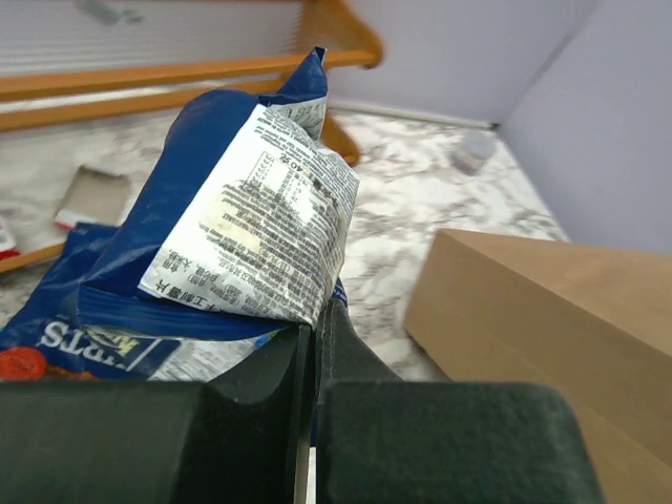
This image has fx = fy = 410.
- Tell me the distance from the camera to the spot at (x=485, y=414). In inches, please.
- 1.3 inches
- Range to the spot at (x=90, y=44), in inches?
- 13.5 inches
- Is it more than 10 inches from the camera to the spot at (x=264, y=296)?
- no
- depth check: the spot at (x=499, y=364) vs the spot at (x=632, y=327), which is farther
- the spot at (x=499, y=364)
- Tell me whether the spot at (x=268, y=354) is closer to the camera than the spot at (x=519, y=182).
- yes
